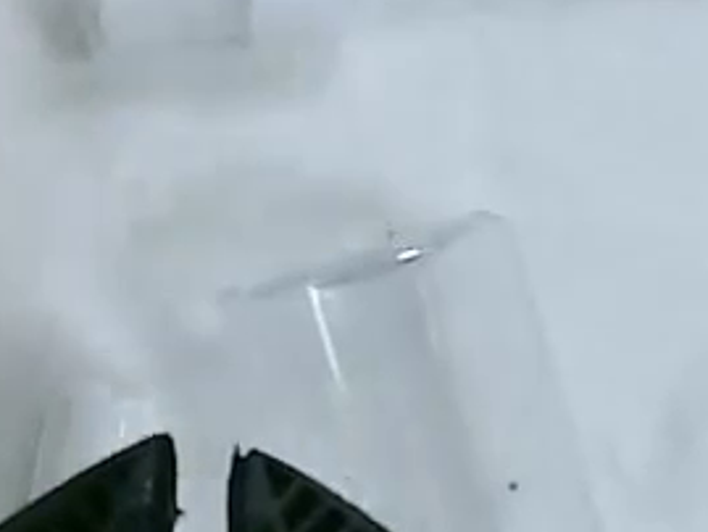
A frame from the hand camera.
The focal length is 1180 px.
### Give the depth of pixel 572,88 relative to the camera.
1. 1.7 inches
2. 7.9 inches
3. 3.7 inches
2

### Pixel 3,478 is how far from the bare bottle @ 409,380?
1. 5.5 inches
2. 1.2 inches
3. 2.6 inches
3

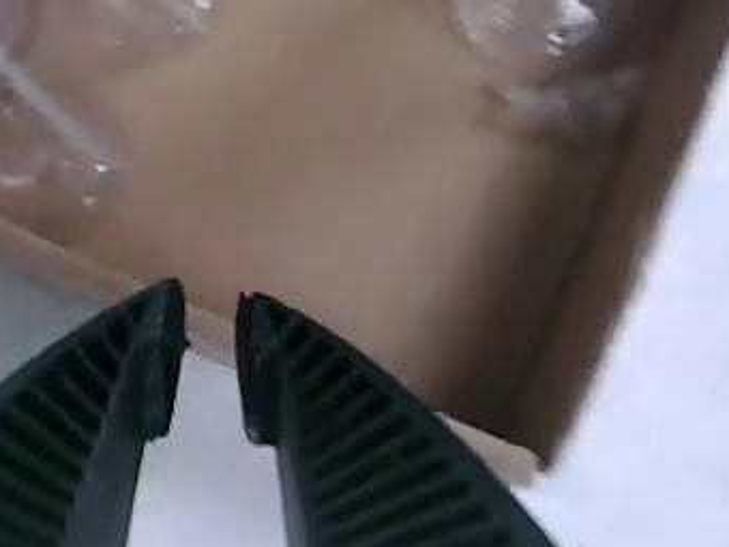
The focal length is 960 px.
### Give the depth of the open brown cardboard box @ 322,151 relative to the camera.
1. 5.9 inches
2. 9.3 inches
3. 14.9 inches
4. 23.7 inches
2

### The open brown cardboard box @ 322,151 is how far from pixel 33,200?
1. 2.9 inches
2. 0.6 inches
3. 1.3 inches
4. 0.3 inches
1

